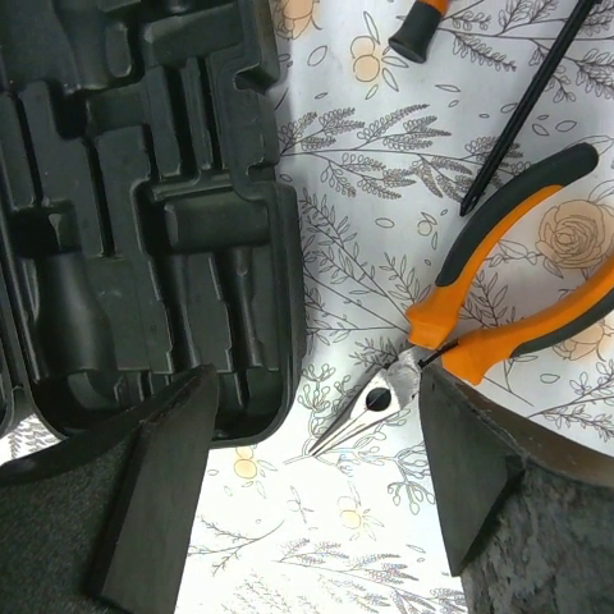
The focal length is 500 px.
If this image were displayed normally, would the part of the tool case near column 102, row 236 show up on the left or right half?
Left.
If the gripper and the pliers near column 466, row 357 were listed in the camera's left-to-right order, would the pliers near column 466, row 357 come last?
Yes.
